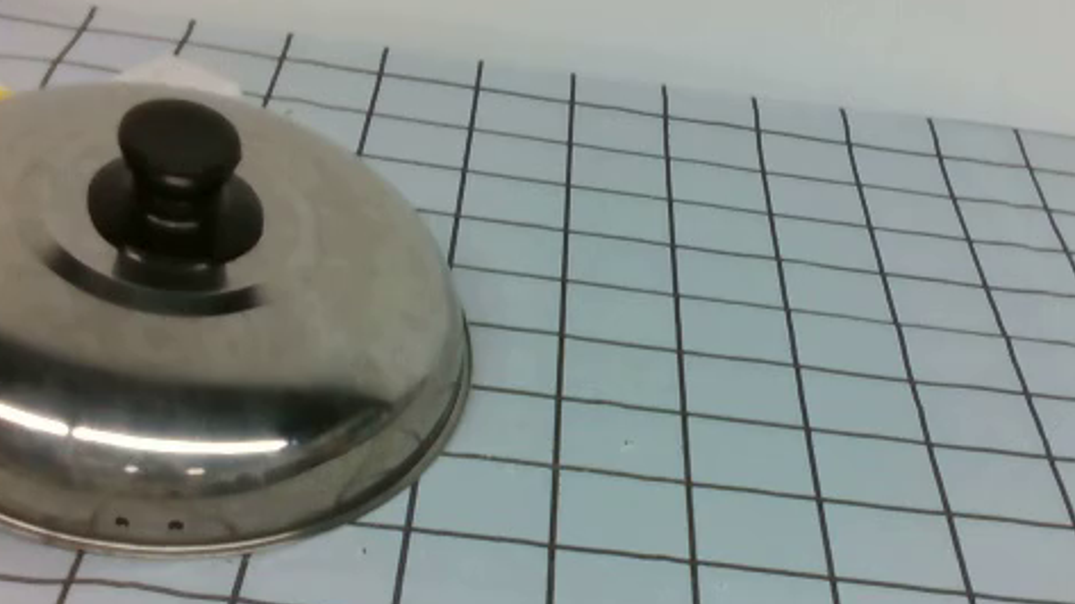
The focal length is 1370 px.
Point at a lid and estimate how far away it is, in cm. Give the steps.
Location: (171, 328)
Opposite edges: (172, 91), (172, 550)
Size in pixels = 550 - 91 = 459 px
Actual size ≈ 15.0 cm
Distance from the camera = focal length · actual size / size in pixels = 1370 · 15.0 / 459 = 44.8 cm
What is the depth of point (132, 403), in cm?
42.9
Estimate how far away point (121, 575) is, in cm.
43.5
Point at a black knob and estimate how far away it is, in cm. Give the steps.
Location: (171, 203)
Opposite edges: (141, 103), (198, 285)
Size in pixels = √((198 - 141)² + (285 - 103)²) = 191 px
Actual size ≈ 6.0 cm
Distance from the camera = focal length · actual size / size in pixels = 1370 · 6.0 / 191 = 43.0 cm
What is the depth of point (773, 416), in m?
0.558
